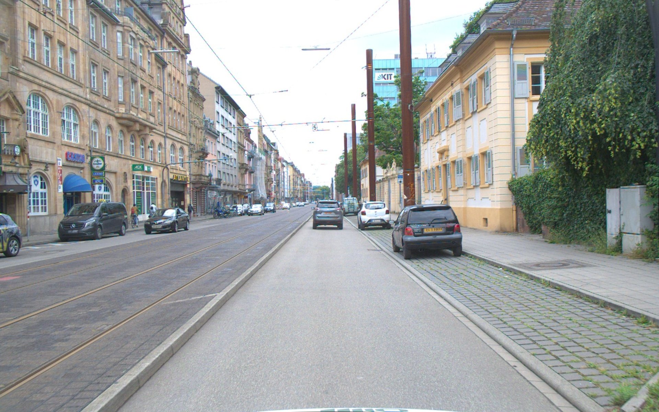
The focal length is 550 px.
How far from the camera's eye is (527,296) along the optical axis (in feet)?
28.1

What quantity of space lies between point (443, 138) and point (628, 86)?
766 inches

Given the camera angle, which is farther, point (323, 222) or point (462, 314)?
point (323, 222)

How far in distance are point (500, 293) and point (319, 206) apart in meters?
23.7

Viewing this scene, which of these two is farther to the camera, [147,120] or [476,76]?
[147,120]

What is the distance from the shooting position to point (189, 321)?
667 centimetres

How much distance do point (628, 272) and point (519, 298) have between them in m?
2.61

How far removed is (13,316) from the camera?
23.8ft

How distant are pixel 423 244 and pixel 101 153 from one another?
32895 millimetres

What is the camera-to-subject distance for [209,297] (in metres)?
8.28

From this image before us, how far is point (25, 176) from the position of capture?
29.7 meters

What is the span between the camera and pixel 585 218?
582 inches

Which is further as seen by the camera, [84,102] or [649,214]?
[84,102]

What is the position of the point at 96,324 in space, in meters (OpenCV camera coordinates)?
(-2.84, 1.39, 6.63)

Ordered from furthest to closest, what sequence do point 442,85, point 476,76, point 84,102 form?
point 84,102
point 442,85
point 476,76

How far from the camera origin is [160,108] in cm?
5669

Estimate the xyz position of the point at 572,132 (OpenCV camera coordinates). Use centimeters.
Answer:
(540, -153, 1260)

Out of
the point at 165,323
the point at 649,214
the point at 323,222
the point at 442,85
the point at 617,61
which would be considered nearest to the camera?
the point at 165,323

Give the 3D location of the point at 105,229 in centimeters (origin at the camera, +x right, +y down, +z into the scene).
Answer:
(-1200, 132, 2904)

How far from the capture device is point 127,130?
1834 inches

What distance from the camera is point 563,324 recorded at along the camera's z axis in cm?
669

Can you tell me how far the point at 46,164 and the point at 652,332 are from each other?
34252 millimetres

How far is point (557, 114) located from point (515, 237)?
6138mm
